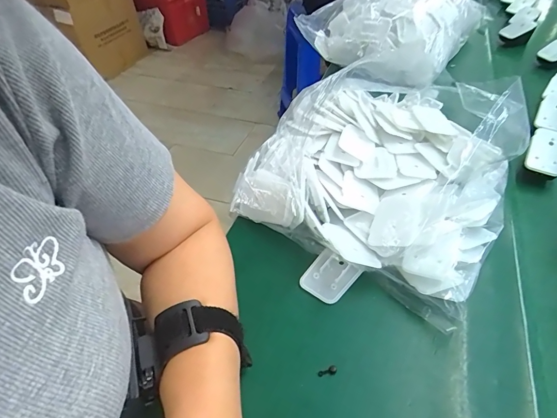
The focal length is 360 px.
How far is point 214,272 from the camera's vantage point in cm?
28.8

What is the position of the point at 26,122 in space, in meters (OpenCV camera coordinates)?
(-0.111, -0.038, 0.171)

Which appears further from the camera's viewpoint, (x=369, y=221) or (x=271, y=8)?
(x=271, y=8)

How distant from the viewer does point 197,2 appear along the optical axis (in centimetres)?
219.2

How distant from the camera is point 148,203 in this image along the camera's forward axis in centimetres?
25.0

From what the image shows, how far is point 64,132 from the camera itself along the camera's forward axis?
7.46 inches

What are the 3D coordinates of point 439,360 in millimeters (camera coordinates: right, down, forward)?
(130, 122, 279)

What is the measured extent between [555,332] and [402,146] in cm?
25.0

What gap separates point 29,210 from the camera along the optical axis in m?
0.169

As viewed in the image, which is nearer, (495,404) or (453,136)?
(495,404)

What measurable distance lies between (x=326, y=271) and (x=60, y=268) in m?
0.225

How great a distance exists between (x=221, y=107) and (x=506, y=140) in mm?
1703

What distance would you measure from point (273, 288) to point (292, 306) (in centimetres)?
2.8

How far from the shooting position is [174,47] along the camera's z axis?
7.089 ft

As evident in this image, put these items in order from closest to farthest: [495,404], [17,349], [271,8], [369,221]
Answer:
[17,349] → [495,404] → [369,221] → [271,8]

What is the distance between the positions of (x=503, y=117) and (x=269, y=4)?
1926 mm

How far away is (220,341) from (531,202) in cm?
39.6

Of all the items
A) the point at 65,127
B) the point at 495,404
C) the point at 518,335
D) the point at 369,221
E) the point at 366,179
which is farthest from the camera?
the point at 366,179

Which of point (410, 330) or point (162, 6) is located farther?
point (162, 6)

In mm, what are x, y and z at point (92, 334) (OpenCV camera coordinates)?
(-92, 63, 190)

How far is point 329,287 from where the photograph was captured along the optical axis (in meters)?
0.333

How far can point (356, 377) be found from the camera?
277 mm

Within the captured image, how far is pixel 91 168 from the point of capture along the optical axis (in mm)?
208
